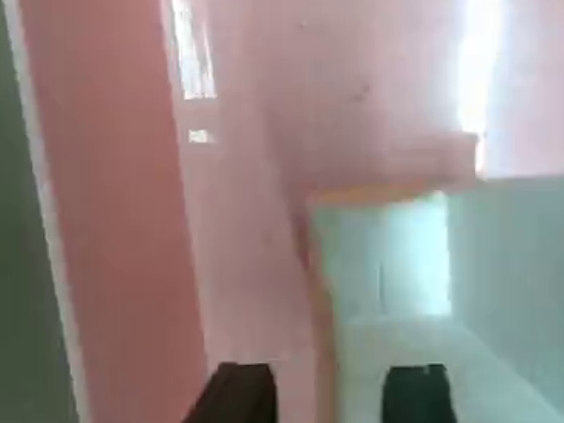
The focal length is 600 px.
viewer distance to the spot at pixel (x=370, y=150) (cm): 27
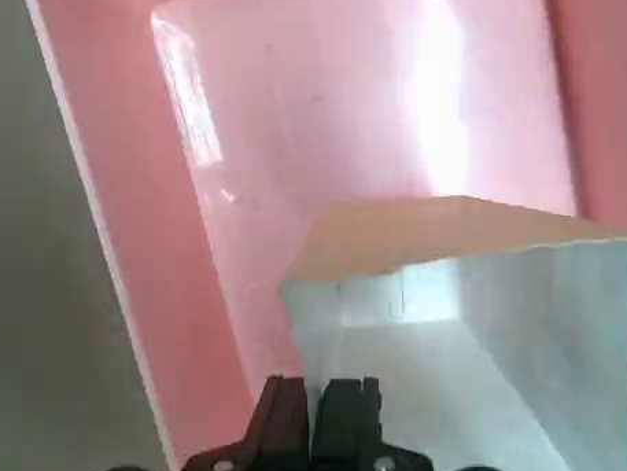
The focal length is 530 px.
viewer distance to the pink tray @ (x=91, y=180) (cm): 22
